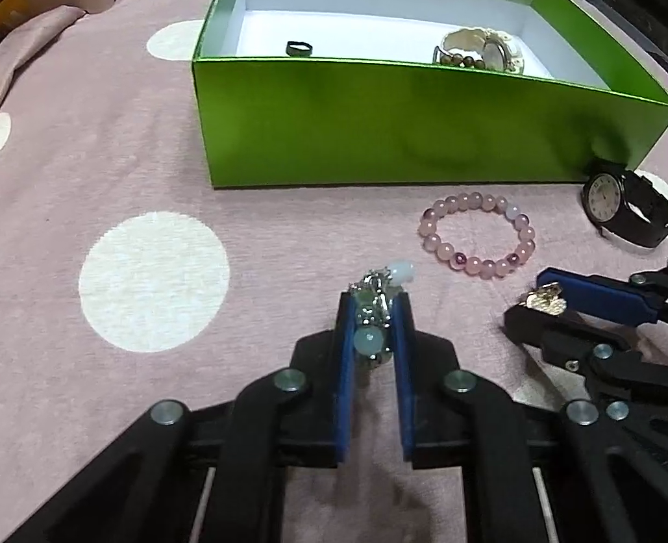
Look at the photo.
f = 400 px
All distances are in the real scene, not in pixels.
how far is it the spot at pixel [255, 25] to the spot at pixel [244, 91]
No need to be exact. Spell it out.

Seven inches.

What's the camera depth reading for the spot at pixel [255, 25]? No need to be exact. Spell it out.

Eleven inches.

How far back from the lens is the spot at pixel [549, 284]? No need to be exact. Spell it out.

Six inches.

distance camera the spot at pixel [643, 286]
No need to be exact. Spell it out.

Five inches.

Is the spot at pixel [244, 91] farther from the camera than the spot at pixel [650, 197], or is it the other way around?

The spot at pixel [650, 197].

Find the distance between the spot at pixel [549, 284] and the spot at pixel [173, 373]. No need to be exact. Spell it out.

Six inches.

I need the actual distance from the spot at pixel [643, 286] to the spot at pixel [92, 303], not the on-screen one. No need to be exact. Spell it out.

Nine inches.

